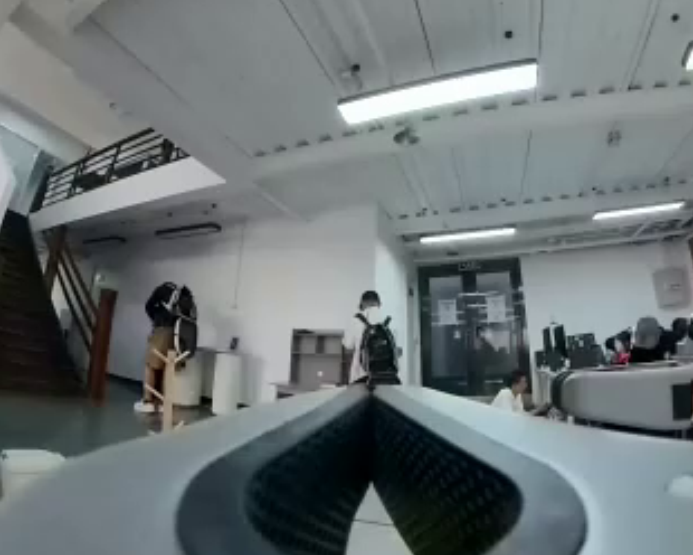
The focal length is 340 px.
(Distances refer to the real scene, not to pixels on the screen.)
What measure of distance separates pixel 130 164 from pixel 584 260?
27.233 feet

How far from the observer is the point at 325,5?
1.661 m

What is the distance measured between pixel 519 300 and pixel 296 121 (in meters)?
5.160

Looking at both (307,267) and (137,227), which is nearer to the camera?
(307,267)

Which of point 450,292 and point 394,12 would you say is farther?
point 450,292

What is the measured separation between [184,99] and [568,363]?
456.9 cm

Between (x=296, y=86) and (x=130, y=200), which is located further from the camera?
(x=130, y=200)

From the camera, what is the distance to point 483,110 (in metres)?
2.539

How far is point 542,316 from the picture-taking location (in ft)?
18.476

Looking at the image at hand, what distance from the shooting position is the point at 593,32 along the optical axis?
62.77 inches

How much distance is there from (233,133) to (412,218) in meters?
2.927

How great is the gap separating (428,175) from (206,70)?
2587 millimetres

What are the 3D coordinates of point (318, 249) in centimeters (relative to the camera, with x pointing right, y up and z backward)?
(-37.1, 36.3, -441.9)

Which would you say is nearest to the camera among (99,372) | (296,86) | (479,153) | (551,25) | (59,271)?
(551,25)

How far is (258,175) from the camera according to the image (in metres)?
3.390

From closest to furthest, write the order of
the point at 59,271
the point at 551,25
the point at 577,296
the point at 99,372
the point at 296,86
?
the point at 551,25
the point at 296,86
the point at 99,372
the point at 59,271
the point at 577,296

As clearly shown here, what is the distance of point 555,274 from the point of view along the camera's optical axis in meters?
5.670

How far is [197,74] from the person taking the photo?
2.251m

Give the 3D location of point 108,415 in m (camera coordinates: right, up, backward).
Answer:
(-2.467, -1.496, -3.100)

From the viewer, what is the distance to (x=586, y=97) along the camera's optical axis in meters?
2.211

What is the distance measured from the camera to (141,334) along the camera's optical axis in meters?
5.303

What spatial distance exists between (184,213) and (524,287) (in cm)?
607.2

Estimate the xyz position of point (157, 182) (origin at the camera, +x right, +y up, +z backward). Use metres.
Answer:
(-2.495, 1.181, -4.008)
